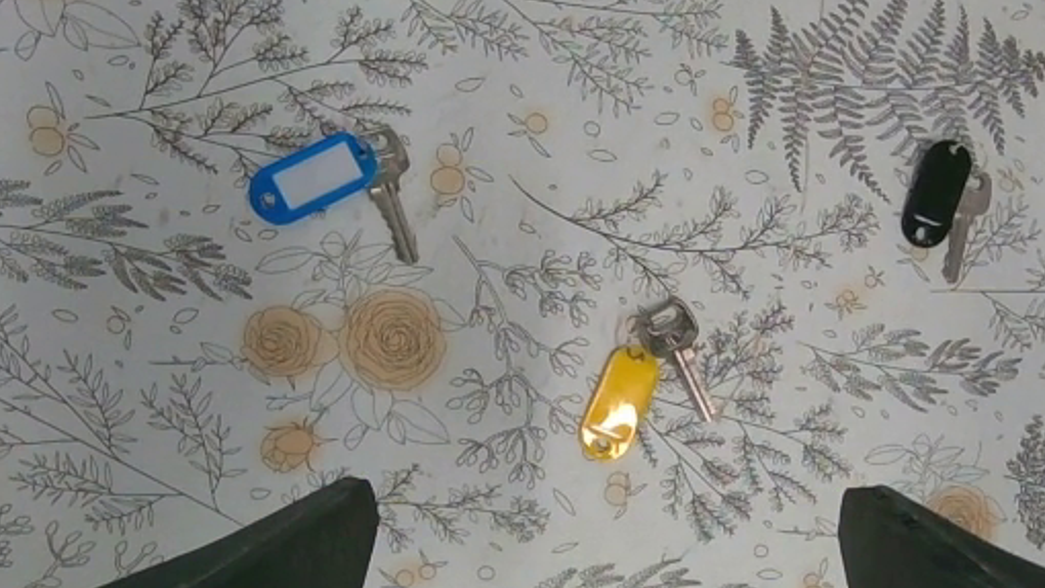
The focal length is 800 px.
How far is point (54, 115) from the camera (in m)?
0.277
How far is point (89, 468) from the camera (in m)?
0.284
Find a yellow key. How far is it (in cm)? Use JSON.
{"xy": [625, 390], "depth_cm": 32.3}
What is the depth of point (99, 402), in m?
0.284
